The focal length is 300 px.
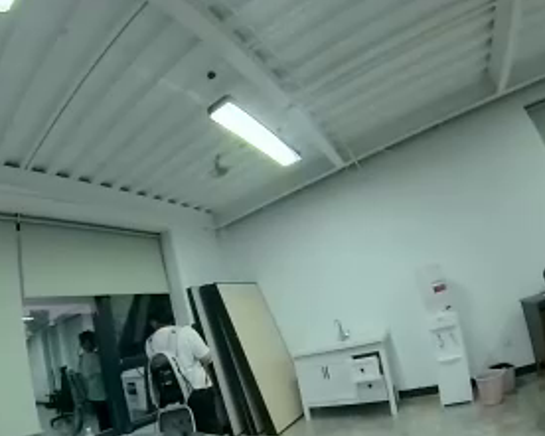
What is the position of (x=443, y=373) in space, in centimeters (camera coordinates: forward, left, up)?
(253.4, -169.7, -136.2)

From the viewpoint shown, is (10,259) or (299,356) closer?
(10,259)

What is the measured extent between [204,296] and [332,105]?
8.150ft

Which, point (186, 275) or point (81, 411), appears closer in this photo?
point (81, 411)

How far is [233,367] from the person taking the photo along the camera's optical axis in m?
3.046

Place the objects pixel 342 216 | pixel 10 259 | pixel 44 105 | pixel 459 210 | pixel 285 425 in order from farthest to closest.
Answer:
pixel 342 216, pixel 459 210, pixel 285 425, pixel 10 259, pixel 44 105

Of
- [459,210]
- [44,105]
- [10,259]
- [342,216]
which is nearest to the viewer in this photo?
[44,105]

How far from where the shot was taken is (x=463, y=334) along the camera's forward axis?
2.894 meters

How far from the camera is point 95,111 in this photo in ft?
6.507

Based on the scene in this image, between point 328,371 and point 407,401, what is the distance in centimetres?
94.6

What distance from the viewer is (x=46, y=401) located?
65.85 inches

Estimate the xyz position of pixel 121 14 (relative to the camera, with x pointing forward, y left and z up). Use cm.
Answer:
(144.9, 75.9, 119.6)

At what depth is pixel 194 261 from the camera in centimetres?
377.8

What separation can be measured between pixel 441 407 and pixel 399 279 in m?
1.399

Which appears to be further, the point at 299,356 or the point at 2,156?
the point at 299,356

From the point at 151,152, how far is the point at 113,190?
2.337ft

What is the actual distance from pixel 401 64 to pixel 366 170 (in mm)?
1375

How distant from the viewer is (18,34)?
3.963ft

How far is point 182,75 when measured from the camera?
2.041 m

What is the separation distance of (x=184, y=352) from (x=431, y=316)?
7.647 ft

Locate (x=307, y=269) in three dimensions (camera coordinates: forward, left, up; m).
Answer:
(3.867, -0.453, -0.643)

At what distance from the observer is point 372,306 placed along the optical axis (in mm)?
3398

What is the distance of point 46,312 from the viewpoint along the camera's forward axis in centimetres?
202.4
